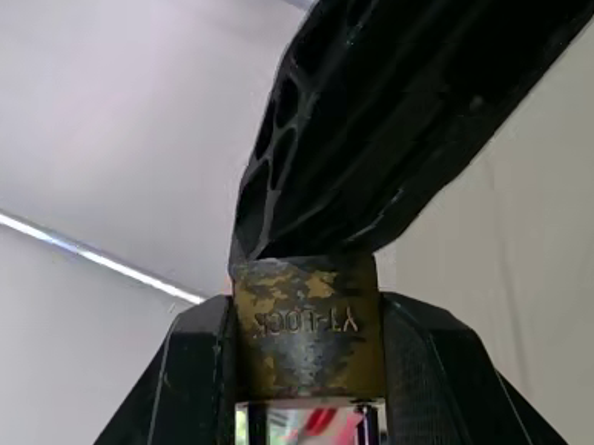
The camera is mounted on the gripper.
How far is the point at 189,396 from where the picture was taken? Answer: 6.8cm.
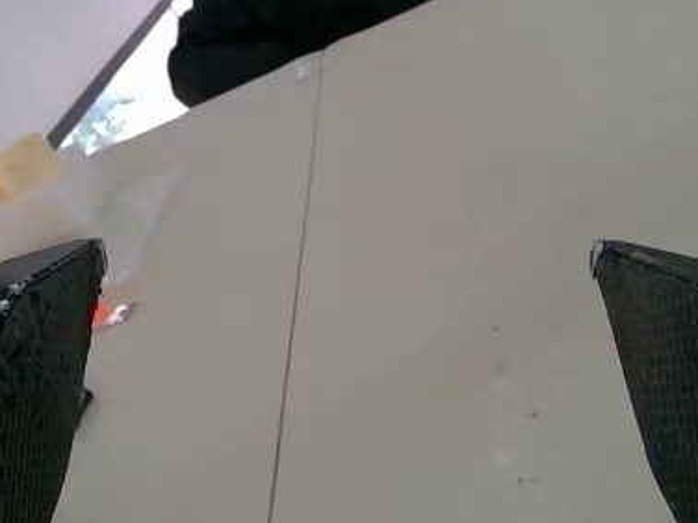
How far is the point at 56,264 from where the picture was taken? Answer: 8.3cm.
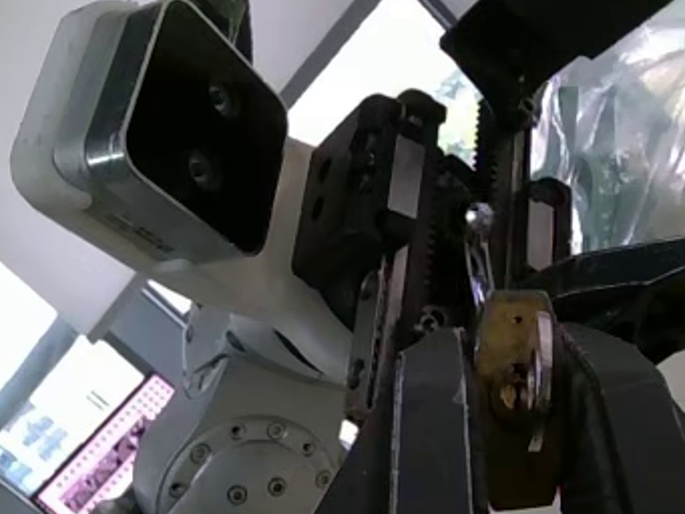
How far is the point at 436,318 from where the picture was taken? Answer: 16.6cm.
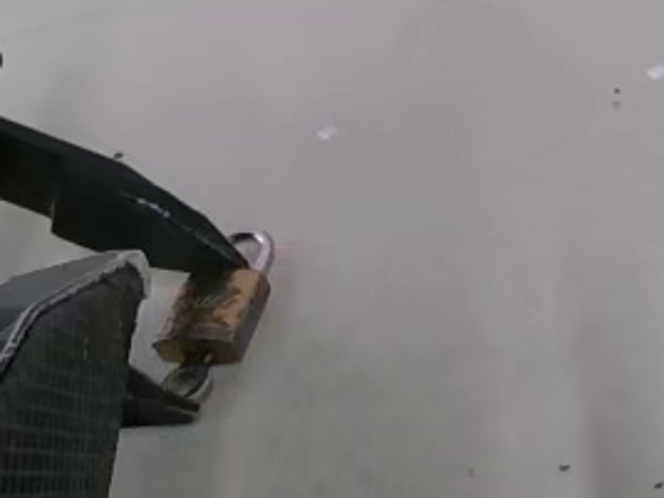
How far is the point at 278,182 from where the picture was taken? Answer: 27.5cm.
